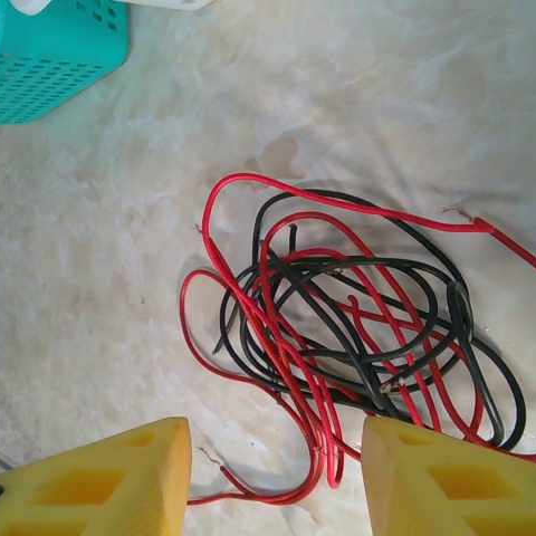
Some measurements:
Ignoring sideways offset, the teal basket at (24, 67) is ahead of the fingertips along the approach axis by 27.1 centimetres.
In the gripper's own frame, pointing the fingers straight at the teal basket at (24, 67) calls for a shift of 17.6 centimetres left and 6.9 centimetres up.
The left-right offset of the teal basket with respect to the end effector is 17.6 centimetres left.
